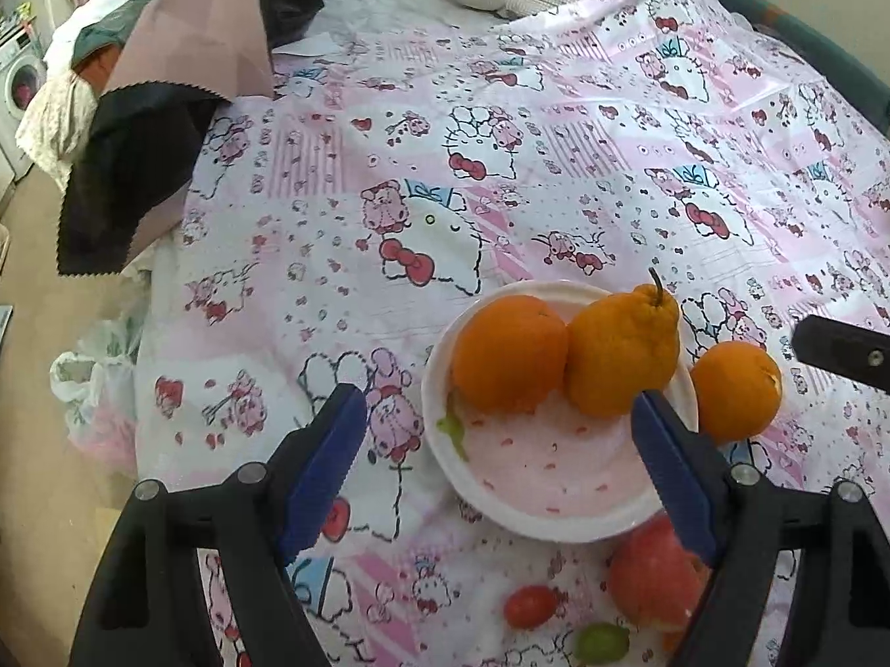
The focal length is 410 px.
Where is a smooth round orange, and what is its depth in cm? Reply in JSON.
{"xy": [511, 353], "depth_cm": 23.2}
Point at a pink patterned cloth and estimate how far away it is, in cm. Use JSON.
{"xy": [427, 166], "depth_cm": 42.3}
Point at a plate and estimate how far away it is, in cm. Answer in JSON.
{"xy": [558, 475], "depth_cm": 25.4}
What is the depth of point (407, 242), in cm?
34.9
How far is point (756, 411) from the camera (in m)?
0.24
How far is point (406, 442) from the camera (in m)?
0.25
